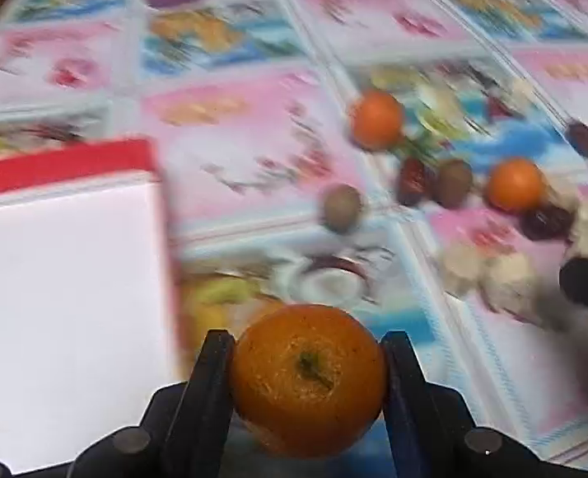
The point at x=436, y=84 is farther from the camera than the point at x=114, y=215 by 86 millimetres.
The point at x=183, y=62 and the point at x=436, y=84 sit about 189 millimetres from each other.
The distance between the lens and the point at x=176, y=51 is 375 millimetres.
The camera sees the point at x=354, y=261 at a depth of 238 millimetres.
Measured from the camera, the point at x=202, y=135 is 303 millimetres away.
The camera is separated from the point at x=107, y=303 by 216 millimetres.
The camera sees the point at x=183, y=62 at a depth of 365 millimetres.
